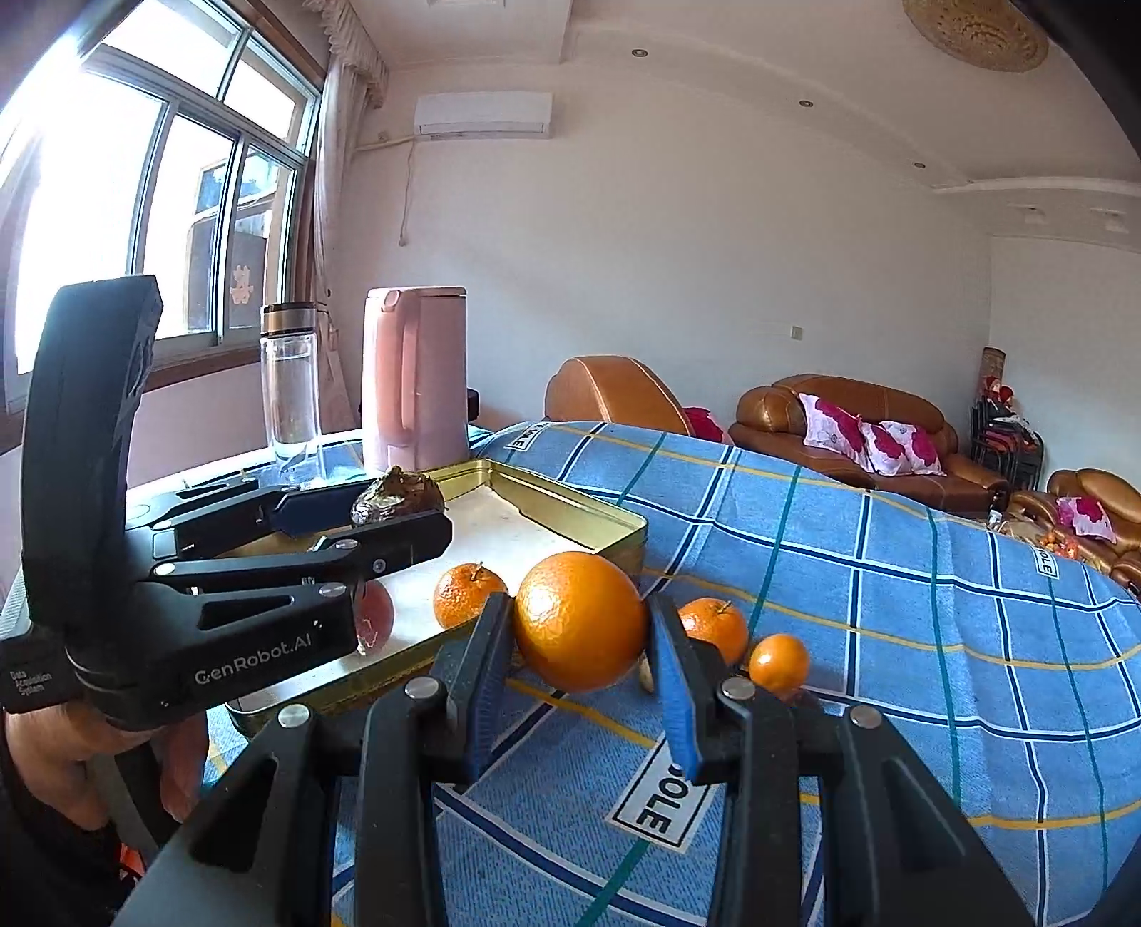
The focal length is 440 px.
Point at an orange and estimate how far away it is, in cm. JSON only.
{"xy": [580, 621], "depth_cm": 10.2}
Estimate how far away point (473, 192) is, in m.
2.05
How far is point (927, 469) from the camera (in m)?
2.11
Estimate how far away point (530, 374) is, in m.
2.50
